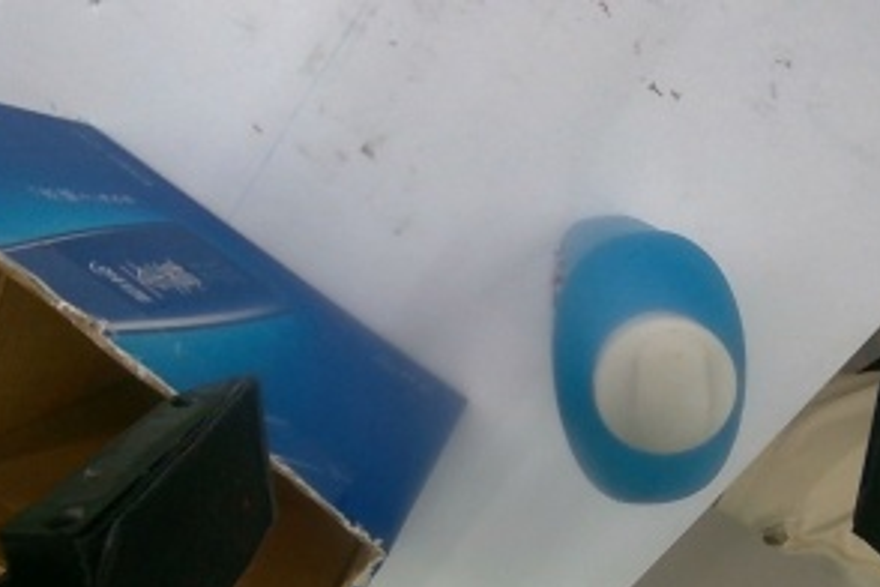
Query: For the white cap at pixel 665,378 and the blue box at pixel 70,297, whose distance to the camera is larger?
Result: The blue box
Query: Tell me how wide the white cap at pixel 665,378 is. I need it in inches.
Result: 1.3 in
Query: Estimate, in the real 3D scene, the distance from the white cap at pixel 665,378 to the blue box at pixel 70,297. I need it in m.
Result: 0.169 m
